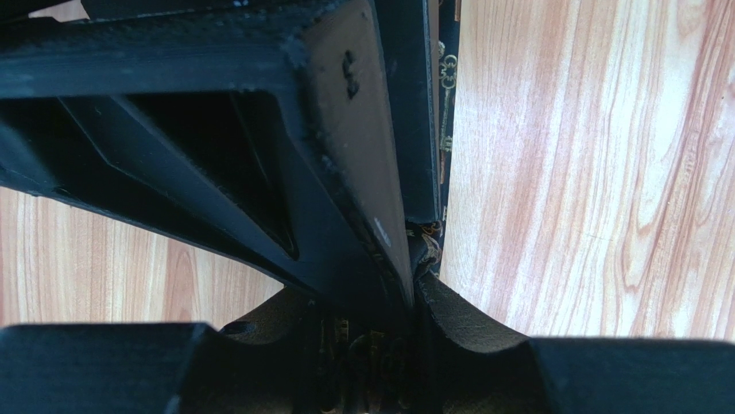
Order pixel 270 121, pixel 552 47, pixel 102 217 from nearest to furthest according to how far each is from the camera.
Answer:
pixel 270 121 → pixel 552 47 → pixel 102 217

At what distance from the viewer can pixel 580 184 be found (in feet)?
0.49

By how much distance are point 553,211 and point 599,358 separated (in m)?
0.13

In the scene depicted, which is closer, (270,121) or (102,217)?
(270,121)

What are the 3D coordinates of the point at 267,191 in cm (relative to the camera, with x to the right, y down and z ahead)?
(-1.9, -0.3, 6.6)

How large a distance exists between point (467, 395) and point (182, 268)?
14.9cm

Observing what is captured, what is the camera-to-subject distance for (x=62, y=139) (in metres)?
0.06

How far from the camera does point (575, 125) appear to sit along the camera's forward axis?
14.7 centimetres

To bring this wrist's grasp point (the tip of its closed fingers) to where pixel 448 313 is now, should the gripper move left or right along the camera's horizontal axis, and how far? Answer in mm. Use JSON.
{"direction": "right", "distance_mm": 18}

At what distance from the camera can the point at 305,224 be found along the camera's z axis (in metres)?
0.07

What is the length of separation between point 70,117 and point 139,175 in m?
0.01

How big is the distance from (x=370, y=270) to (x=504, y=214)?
95 millimetres

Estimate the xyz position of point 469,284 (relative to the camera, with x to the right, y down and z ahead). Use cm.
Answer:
(4.1, 3.1, 15.8)

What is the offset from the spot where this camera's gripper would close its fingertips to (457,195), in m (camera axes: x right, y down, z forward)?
(0.036, -0.025, 0.004)

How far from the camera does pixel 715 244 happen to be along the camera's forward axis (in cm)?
14.9

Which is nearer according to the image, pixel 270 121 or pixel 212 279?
pixel 270 121

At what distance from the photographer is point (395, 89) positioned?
95mm

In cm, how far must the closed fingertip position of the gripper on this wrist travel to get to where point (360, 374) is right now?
5.0

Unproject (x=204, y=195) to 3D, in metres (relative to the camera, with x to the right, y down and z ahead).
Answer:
(-0.030, -0.003, 0.065)

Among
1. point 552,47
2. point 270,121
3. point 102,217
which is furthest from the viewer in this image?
point 102,217

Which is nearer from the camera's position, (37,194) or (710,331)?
(37,194)

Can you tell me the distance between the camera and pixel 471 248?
156mm

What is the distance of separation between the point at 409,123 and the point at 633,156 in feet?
0.34

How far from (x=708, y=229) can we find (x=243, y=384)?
18.3 centimetres

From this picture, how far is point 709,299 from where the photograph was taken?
151 mm

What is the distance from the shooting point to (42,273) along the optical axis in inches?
6.73

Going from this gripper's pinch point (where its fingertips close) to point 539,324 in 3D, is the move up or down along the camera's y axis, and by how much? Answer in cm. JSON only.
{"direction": "down", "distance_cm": 2.9}
